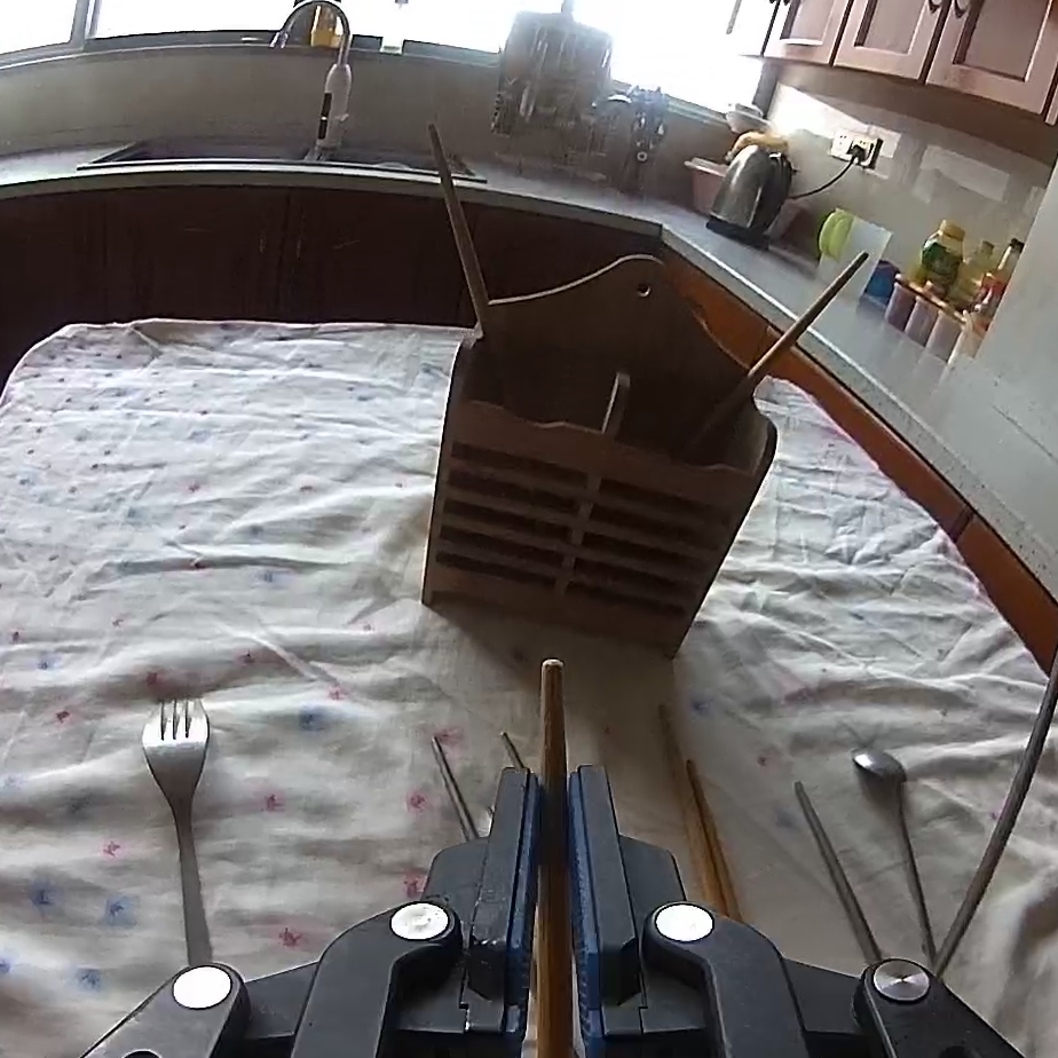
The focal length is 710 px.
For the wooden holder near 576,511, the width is 144mm.
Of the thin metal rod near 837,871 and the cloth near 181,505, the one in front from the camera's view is the thin metal rod.
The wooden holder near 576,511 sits 328mm from the camera.
